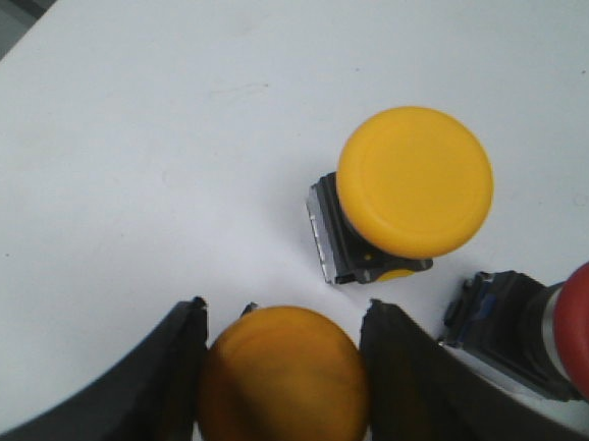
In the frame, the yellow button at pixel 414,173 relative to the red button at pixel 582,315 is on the left.
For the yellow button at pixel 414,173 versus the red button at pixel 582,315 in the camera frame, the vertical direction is up.
